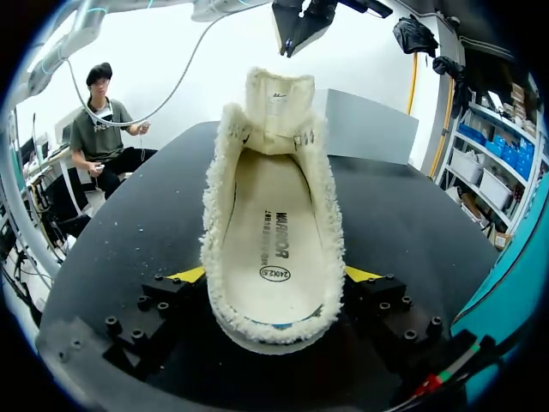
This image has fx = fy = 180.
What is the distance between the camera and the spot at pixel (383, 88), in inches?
It's about 47.2 in away.
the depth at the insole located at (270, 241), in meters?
It's about 0.111 m away.
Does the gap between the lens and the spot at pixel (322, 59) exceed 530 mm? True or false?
true
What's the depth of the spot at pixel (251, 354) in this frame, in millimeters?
76 mm or so.
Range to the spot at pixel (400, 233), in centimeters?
About 17.2 cm from the camera.
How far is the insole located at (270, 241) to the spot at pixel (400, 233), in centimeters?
~16.0 cm
